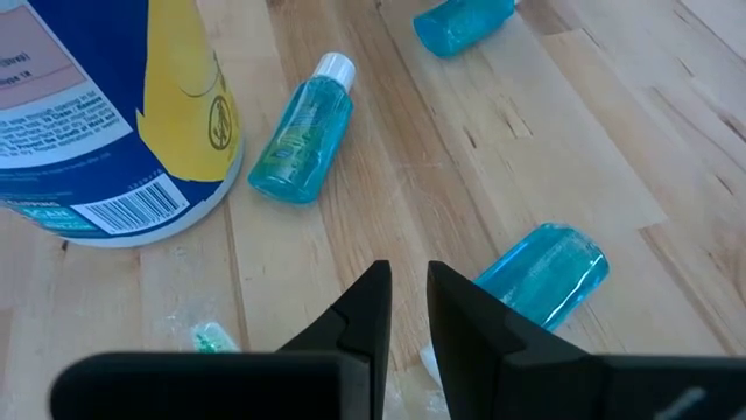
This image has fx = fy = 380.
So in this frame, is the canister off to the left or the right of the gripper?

left

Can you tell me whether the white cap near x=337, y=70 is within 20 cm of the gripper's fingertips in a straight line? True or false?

true

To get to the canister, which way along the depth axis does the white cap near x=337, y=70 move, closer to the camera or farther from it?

closer

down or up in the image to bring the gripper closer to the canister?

up

